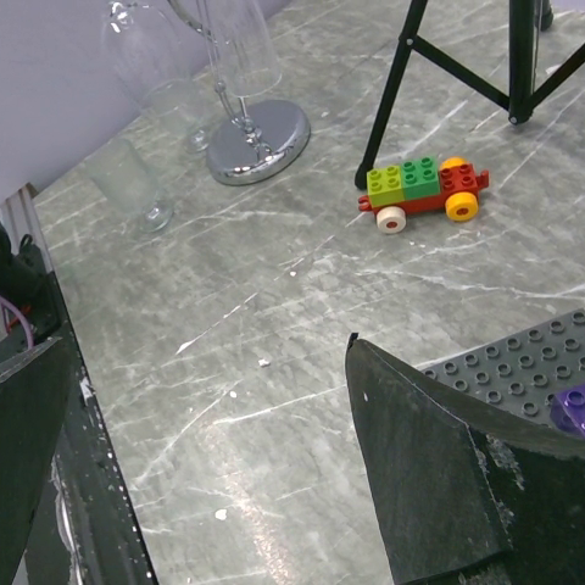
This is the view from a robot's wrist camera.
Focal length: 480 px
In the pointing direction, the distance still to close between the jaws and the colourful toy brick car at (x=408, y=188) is 28.1 centimetres.
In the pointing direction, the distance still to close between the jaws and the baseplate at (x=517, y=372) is 9.6 centimetres.
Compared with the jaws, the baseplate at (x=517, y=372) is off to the right.
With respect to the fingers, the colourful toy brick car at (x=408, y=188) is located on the right.
